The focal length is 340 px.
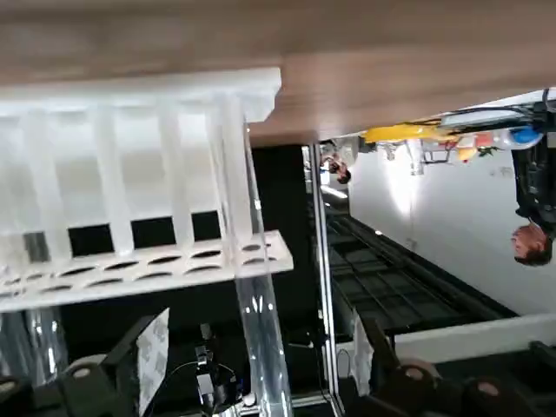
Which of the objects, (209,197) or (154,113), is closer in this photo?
(154,113)

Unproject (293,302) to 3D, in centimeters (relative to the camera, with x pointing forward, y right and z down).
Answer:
(147.2, 5.9, 39.0)

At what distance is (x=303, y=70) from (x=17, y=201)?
170mm

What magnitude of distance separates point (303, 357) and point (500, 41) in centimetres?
153.4

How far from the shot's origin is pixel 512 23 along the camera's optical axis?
0.408 ft

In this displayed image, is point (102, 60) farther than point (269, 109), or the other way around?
point (269, 109)

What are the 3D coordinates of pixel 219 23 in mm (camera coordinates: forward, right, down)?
(93, -17, -52)

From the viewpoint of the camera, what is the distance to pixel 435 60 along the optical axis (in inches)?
6.42

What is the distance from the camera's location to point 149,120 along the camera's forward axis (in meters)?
0.172

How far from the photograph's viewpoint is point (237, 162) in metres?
0.154

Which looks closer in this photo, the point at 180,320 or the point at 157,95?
the point at 157,95

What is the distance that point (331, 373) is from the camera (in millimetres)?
1481

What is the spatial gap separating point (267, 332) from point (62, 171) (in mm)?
144

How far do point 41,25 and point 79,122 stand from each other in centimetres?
9.3

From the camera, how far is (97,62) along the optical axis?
0.371ft

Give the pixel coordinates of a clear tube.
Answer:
(265,348)

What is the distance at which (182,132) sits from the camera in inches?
7.36

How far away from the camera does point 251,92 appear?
0.486 feet
